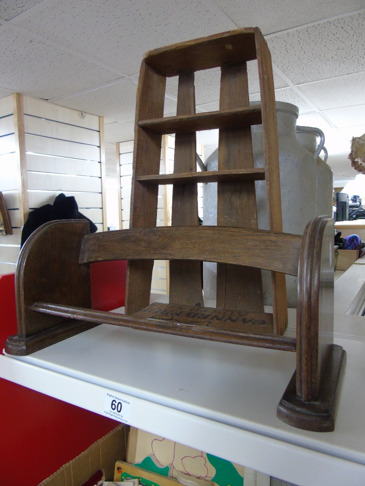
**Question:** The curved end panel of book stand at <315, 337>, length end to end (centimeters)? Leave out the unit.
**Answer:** 23.3

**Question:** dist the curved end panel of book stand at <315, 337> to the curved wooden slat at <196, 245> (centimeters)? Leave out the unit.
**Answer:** 21.0

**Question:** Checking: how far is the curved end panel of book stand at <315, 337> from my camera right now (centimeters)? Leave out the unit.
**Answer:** 49.4

